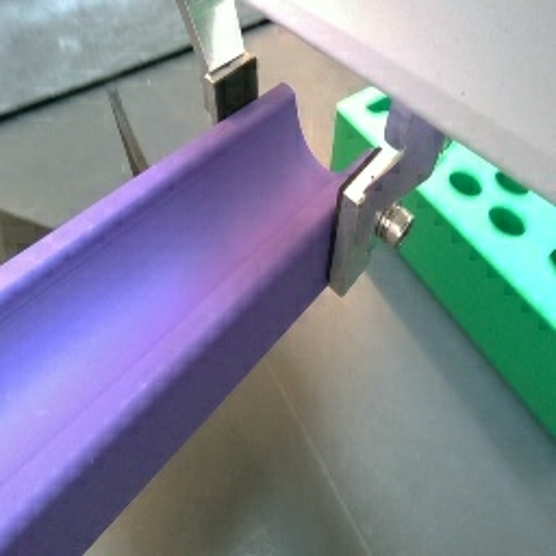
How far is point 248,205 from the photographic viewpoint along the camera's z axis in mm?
147

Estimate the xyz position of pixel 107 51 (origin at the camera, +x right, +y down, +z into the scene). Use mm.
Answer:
(-191, -199, 391)

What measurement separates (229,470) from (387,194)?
14.1 centimetres

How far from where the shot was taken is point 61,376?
108mm

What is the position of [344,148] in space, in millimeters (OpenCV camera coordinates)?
(60, -80, 281)

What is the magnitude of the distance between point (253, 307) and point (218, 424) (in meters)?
0.113

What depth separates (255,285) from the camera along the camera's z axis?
109 millimetres

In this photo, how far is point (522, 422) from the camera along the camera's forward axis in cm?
19.8

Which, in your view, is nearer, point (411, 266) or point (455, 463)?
point (455, 463)

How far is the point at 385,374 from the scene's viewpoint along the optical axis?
0.215 metres

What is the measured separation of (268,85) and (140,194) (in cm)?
29.4

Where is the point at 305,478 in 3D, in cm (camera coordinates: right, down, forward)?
(1.8, 8.3, 18.6)

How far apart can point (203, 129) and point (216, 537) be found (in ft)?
0.919

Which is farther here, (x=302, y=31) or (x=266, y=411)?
(x=266, y=411)

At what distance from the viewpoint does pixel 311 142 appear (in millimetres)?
333

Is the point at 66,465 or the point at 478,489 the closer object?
the point at 66,465

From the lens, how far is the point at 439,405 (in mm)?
204

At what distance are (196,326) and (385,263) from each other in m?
0.192

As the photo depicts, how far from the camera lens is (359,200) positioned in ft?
0.360

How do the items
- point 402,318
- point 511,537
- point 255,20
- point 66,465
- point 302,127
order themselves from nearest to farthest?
point 66,465
point 511,537
point 402,318
point 302,127
point 255,20

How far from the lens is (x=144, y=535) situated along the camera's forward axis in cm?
17.5

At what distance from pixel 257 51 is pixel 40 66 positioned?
24.7 cm

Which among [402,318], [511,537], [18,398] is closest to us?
[18,398]
